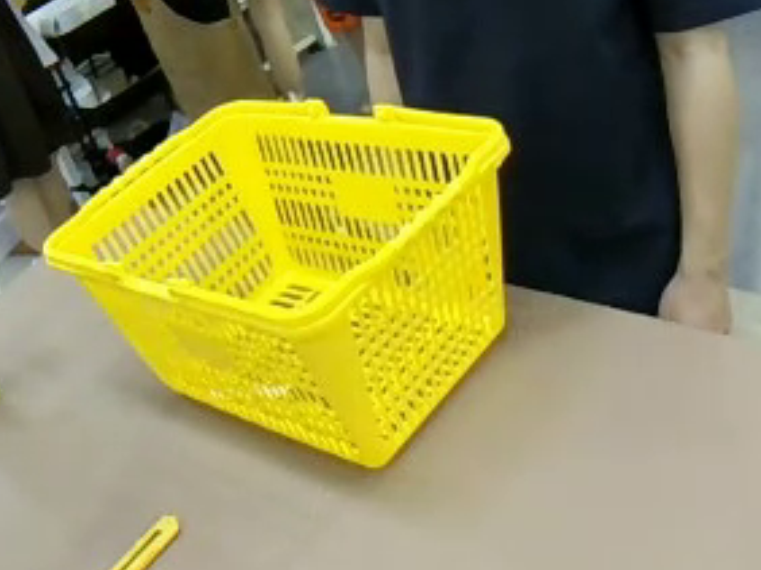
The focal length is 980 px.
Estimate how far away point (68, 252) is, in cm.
83.9
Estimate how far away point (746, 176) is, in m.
2.49
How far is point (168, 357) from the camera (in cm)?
84.4
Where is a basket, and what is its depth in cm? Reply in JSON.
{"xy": [292, 260], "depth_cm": 99.6}
